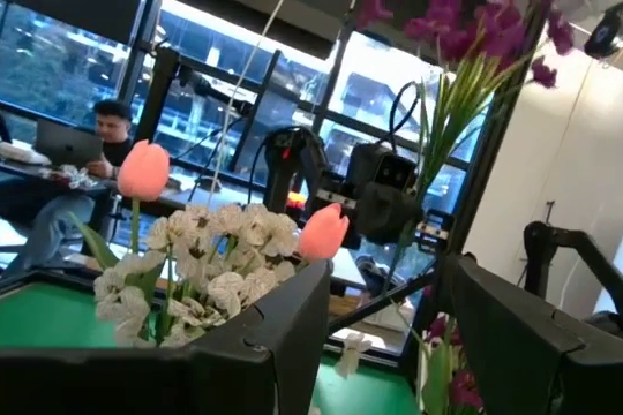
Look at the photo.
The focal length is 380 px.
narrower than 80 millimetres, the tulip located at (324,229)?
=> Yes
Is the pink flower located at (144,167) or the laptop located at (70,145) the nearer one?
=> The pink flower
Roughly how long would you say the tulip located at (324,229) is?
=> Approximately 50 millimetres
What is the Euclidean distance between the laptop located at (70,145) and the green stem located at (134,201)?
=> Approximately 2286 millimetres
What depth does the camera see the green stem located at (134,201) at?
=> Approximately 293 millimetres
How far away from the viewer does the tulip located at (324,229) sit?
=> Approximately 290 millimetres
